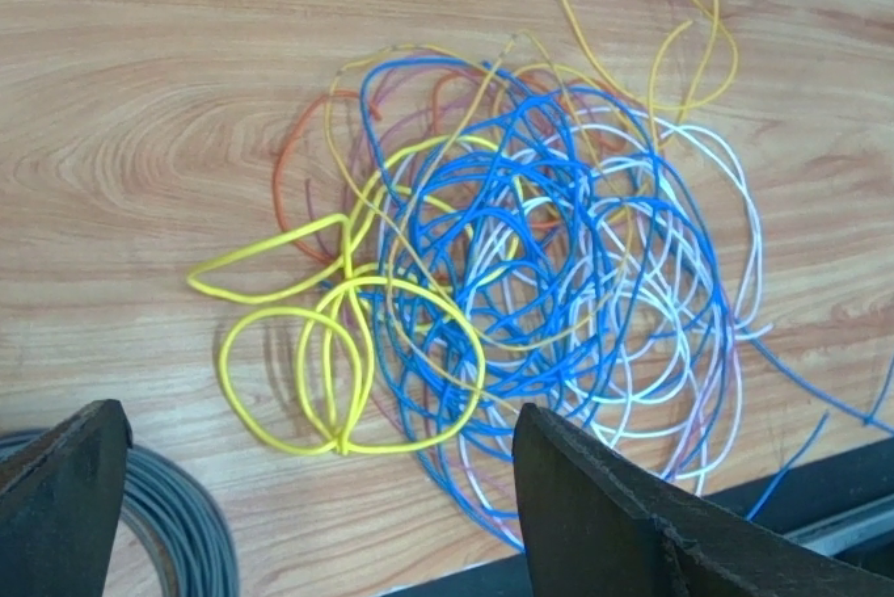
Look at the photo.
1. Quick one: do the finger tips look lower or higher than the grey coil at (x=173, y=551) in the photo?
In the photo, the finger tips appear higher than the grey coil at (x=173, y=551).
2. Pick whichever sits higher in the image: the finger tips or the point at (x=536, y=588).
In the image, the finger tips appear higher than the point at (x=536, y=588).
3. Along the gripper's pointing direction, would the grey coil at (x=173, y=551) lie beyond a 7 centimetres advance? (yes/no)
no
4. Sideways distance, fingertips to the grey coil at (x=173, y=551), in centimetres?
Approximately 4.9 centimetres to the left.
